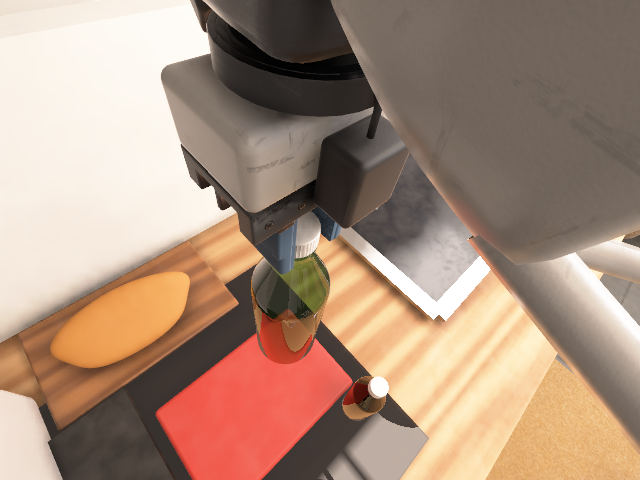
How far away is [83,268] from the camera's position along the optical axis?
0.629 m

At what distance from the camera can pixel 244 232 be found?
13.3 cm

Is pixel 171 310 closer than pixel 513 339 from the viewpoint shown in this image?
Yes

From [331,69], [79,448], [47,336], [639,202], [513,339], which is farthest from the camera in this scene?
[513,339]

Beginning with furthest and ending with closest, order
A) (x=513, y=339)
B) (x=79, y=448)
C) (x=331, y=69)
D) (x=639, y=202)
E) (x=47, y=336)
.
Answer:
(x=513, y=339) > (x=47, y=336) > (x=79, y=448) > (x=331, y=69) > (x=639, y=202)

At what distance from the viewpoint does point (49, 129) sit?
0.438 m

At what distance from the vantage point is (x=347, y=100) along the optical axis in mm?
100

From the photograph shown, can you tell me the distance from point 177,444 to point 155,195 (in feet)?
1.481

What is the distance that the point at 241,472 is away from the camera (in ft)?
1.657

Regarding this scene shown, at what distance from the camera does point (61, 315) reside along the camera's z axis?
25.01 inches

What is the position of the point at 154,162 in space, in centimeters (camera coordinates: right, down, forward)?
(-30.7, -14.4, 58.4)

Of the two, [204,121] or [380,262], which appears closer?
[204,121]

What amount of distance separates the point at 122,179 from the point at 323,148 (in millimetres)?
575

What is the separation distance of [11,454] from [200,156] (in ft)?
1.859

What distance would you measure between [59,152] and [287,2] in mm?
550

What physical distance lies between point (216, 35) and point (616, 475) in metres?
2.133

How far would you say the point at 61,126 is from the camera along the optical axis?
0.446 meters

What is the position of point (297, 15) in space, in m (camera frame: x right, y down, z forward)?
(-0.005, -0.052, 0.073)

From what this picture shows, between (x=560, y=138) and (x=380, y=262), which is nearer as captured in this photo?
(x=560, y=138)

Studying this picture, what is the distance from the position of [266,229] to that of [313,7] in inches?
3.10

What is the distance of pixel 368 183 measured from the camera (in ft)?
0.381

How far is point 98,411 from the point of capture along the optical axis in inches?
21.11

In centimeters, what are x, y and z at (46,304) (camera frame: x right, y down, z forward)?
(-54.2, 12.8, 62.4)
